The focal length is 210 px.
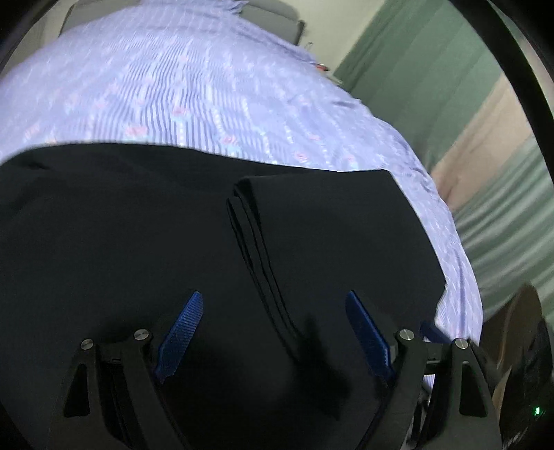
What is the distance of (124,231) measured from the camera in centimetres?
10.5

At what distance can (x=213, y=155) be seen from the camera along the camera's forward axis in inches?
6.58

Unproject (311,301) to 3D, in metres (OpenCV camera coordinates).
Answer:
(0.026, 0.046, 0.142)

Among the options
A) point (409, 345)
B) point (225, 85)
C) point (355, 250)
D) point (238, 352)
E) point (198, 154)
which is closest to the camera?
point (409, 345)

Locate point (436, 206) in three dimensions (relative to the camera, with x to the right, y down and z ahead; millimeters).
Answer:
(461, -83, 475)

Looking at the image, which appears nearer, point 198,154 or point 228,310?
point 228,310

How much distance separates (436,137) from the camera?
0.97 meters

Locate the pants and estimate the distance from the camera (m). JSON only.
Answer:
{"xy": [104, 242], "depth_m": 0.095}

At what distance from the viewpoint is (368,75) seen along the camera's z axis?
126.7cm

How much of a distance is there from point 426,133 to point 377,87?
22.04 inches

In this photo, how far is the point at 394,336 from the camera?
0.07 meters

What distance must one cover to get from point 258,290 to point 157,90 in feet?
0.92

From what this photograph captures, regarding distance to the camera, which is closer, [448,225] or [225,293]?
[225,293]

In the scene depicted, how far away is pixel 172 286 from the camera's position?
108 millimetres

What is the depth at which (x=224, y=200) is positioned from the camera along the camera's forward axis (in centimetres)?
15.4

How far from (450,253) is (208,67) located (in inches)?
26.43

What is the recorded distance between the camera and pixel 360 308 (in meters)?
0.09

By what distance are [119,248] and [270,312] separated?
10.2cm

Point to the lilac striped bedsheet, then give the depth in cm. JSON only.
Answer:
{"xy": [173, 87], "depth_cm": 22.0}
